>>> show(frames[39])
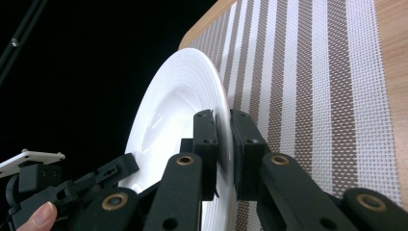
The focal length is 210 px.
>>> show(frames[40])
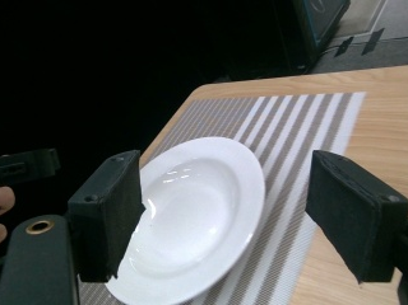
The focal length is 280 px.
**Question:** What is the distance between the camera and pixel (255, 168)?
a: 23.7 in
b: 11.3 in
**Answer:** b

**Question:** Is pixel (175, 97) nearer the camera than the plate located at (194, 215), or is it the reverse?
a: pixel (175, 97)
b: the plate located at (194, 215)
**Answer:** b

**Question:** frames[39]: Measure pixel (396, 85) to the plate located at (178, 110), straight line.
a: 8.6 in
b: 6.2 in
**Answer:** b

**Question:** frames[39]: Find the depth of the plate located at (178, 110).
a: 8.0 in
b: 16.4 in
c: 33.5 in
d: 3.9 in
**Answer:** a

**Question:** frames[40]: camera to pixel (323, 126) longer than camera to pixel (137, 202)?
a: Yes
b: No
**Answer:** a

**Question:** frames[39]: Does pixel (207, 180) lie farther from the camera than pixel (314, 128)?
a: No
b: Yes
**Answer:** a

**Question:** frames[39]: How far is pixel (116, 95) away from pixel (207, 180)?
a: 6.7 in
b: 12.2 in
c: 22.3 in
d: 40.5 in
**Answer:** d

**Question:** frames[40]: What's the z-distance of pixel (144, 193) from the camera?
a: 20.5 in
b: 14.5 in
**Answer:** b

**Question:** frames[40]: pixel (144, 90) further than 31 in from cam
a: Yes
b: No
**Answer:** a

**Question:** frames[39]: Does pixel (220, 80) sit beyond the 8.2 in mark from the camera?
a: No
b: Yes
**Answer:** a

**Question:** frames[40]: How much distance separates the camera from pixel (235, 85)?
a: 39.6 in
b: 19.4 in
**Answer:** b

